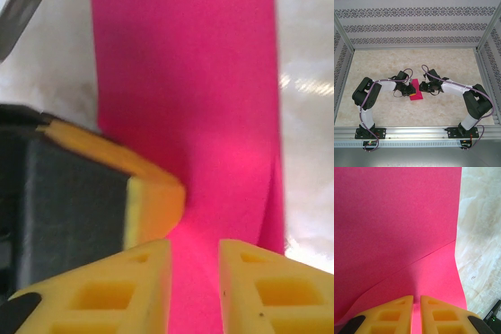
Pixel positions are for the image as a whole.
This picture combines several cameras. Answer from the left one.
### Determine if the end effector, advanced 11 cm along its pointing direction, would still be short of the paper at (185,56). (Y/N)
N.

